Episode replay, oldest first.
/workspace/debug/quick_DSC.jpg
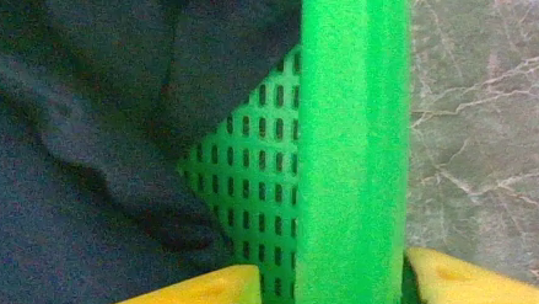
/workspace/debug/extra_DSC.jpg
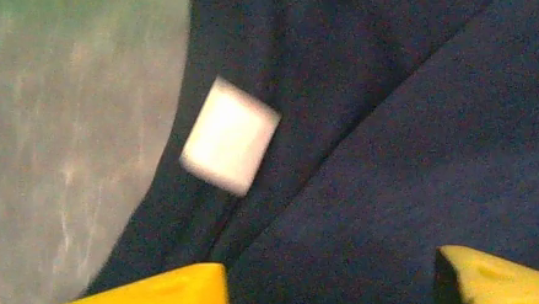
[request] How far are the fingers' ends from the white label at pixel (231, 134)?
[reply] Approximately 70 mm.
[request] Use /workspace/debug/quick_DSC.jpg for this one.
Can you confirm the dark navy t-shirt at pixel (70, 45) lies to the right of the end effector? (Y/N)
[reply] N.
